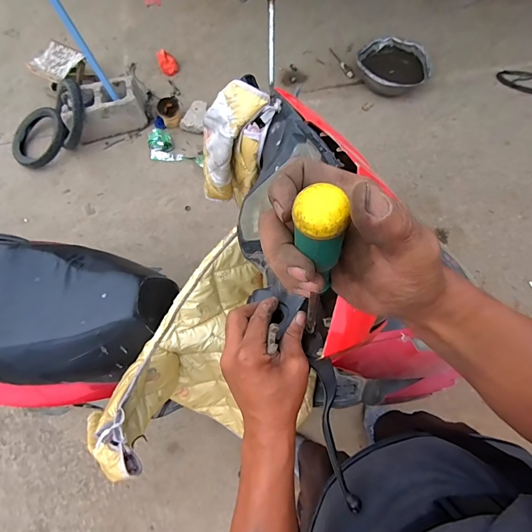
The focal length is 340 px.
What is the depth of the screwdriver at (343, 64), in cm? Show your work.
Edges: (331, 47), (353, 79)
Physical size across the view ≈ 17.4 cm
Apparent size = √((353 - 331)² + (79 - 47)²) = 39 px
Depth = focal length · physical size / apparent size = 340 · 17.4 / 39 = 151.7 cm
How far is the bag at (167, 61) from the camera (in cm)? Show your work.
Edges: (159, 49), (175, 75)
Physical size across the view ≈ 14.3 cm
Apparent size = √((175 - 159)² + (75 - 49)²) = 31 px
Depth = focal length · physical size / apparent size = 340 · 14.3 / 31 = 156.8 cm
